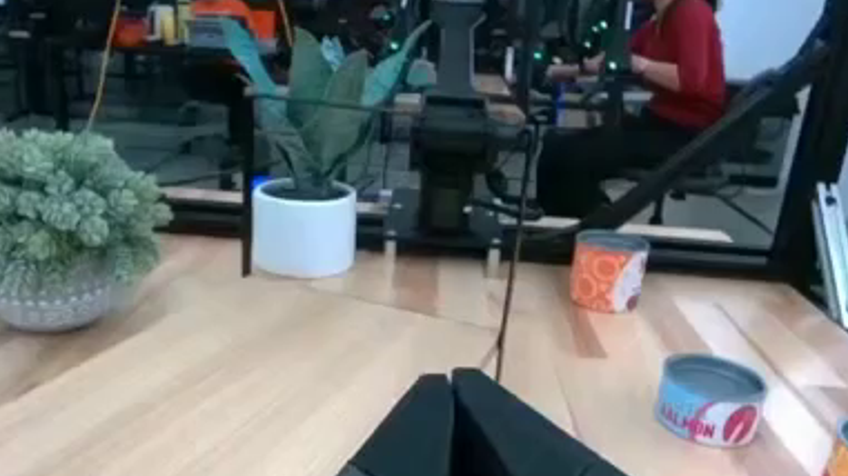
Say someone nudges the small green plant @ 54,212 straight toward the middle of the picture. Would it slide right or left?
Right
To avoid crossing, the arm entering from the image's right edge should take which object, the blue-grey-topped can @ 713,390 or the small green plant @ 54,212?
The blue-grey-topped can
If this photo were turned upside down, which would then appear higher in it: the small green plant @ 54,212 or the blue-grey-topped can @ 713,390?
The blue-grey-topped can
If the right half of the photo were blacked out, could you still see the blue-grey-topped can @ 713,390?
No
